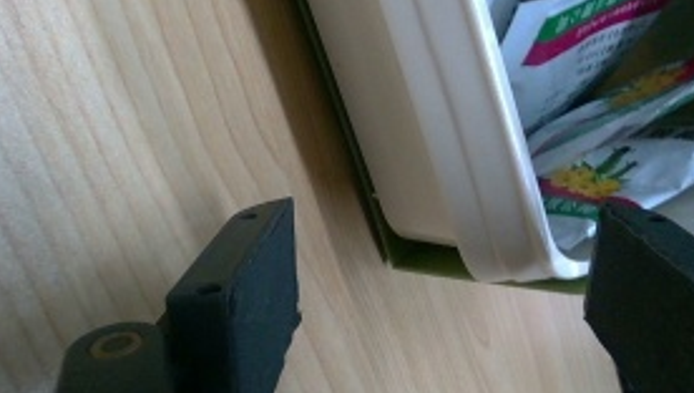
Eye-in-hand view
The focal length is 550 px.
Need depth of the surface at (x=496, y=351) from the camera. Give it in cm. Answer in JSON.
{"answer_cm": 24.3}
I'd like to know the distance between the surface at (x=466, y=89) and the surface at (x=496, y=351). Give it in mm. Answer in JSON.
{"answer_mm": 170}
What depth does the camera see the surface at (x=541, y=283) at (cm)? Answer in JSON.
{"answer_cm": 11.0}
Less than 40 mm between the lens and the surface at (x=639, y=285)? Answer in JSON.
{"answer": false}
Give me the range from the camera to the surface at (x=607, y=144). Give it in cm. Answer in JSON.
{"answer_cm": 13.8}
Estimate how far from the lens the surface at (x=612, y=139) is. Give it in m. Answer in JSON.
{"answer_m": 0.138}
